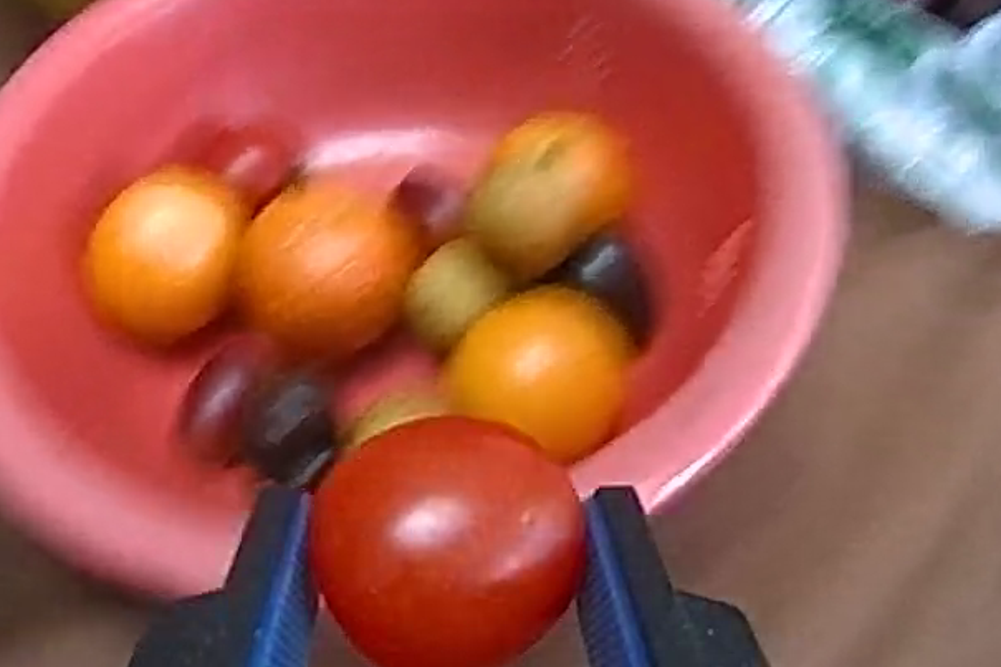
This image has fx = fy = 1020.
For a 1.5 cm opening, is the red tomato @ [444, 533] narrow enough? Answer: no
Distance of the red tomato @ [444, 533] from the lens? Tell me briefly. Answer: The camera is 10.4 cm from the red tomato @ [444, 533].
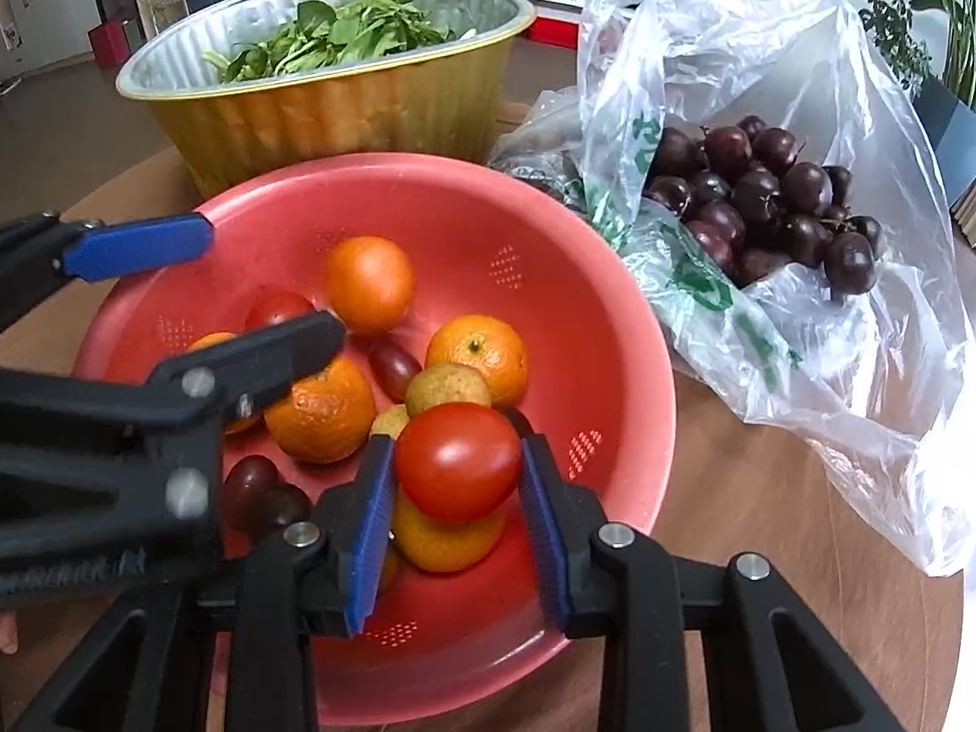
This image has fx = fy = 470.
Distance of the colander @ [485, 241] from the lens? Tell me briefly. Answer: The camera is 18.0 cm from the colander @ [485, 241].
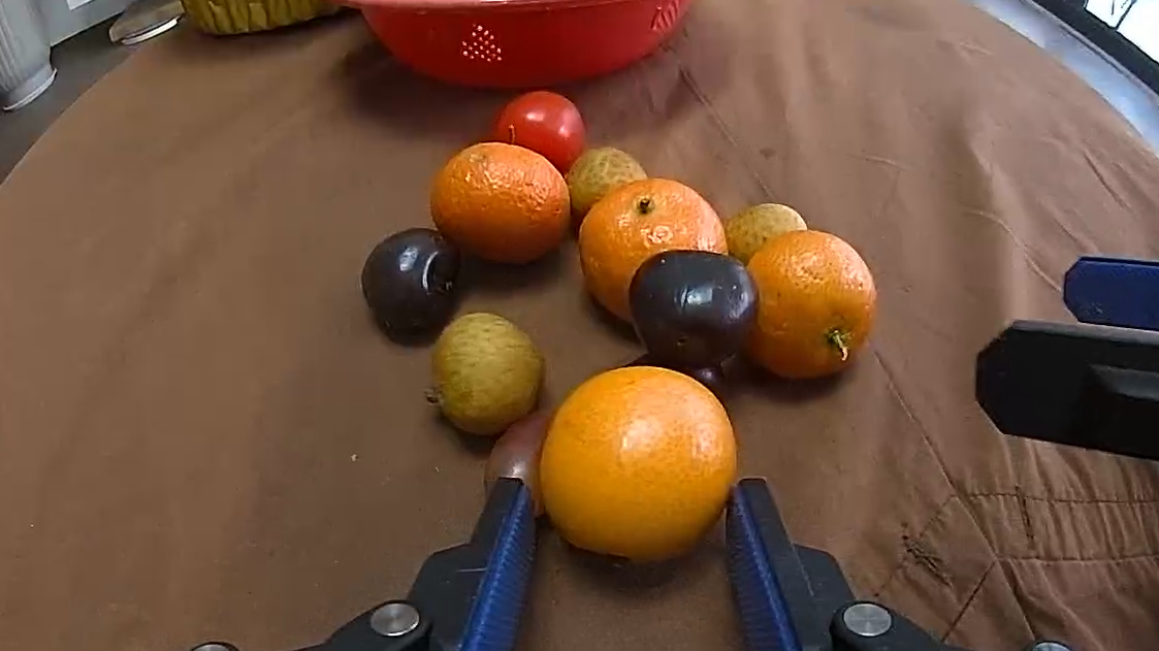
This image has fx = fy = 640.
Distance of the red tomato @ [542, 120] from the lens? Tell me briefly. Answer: The camera is 19.3 cm from the red tomato @ [542, 120].
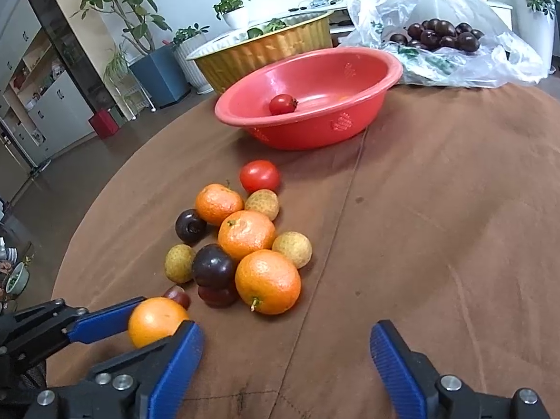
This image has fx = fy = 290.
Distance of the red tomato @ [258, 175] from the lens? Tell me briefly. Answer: The camera is 22.6 cm from the red tomato @ [258, 175].
